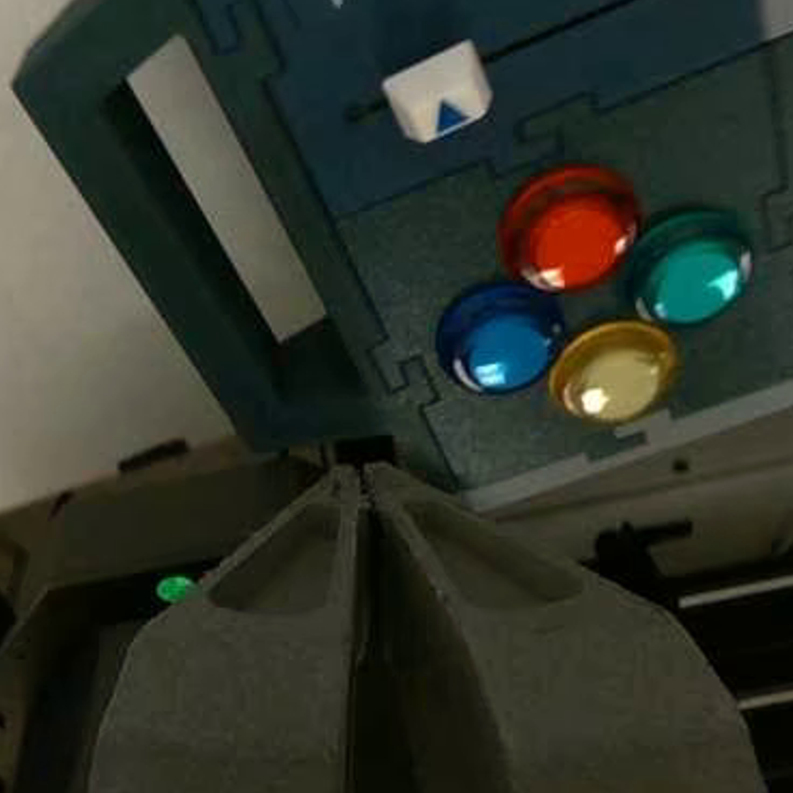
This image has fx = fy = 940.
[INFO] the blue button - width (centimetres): 3.2
